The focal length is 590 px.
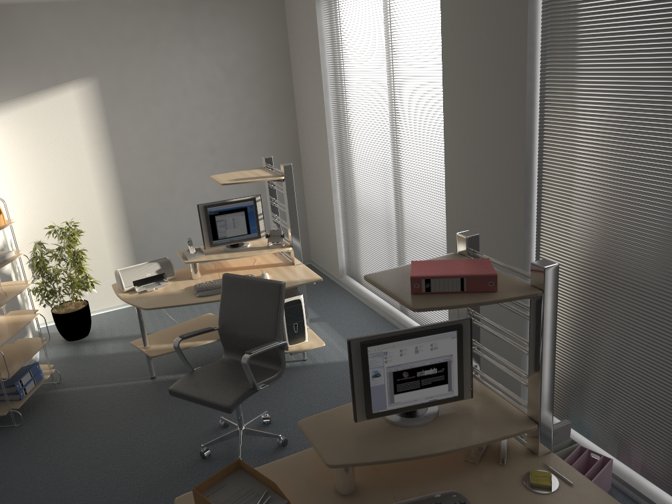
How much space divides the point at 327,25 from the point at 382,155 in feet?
4.83

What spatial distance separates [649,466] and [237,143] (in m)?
4.75

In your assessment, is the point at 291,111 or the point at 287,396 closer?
the point at 287,396

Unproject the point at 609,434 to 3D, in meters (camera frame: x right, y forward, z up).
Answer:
(1.53, 3.32, -1.02)

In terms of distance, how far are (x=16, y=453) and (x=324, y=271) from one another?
355cm

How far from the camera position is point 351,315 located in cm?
558

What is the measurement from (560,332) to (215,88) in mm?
4196

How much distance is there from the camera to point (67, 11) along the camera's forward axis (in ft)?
17.5

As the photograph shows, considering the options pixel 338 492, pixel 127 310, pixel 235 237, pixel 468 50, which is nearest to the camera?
pixel 338 492

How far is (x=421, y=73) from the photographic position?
4.25m

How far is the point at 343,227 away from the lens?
20.1 ft

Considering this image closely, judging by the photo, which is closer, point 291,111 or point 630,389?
point 630,389

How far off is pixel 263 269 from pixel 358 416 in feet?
8.43

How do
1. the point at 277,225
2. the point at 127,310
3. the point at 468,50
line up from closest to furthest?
the point at 468,50
the point at 277,225
the point at 127,310

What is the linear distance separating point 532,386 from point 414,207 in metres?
2.54

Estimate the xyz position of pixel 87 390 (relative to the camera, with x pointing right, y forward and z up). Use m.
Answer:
(-1.97, 4.69, -1.09)

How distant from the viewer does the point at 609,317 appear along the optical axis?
314 cm

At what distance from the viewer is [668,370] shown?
9.43ft

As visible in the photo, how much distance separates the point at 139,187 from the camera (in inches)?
236

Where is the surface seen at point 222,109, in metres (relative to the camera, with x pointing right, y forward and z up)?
(-1.18, 6.14, 1.48)

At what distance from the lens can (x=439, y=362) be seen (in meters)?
2.41

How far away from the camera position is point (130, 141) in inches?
230
